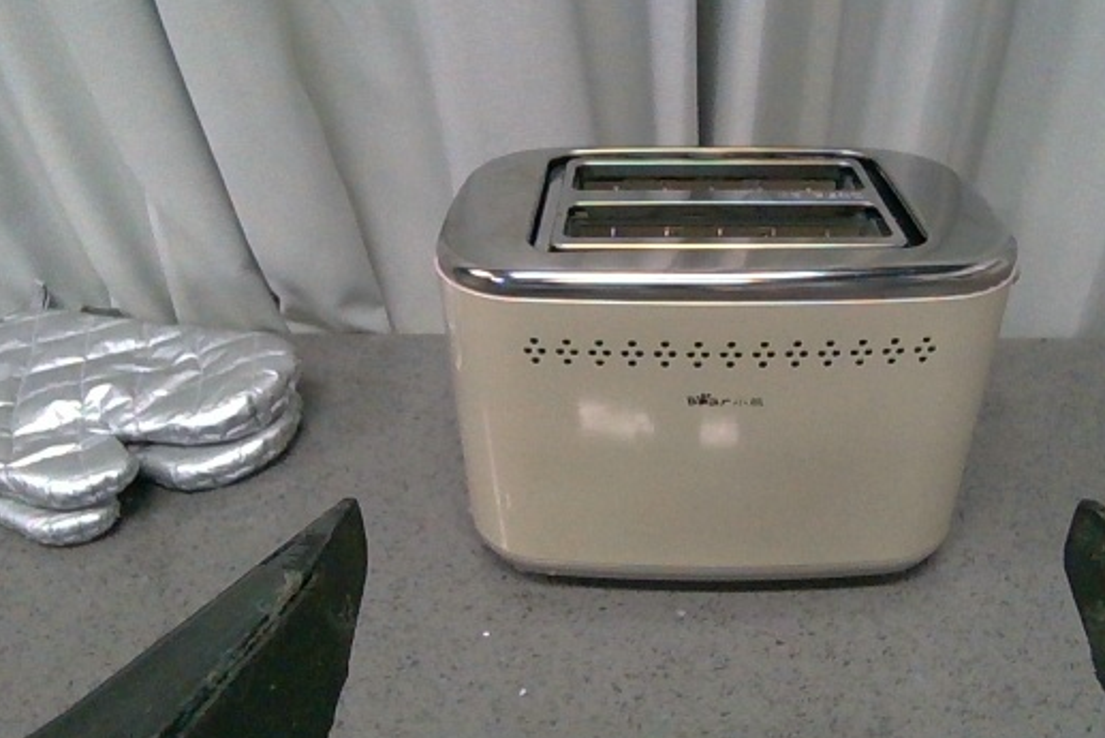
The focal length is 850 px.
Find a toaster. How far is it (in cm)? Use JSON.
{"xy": [725, 373], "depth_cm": 35.5}
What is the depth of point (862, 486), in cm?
38.9
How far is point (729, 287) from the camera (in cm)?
33.4
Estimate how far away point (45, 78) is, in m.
0.550
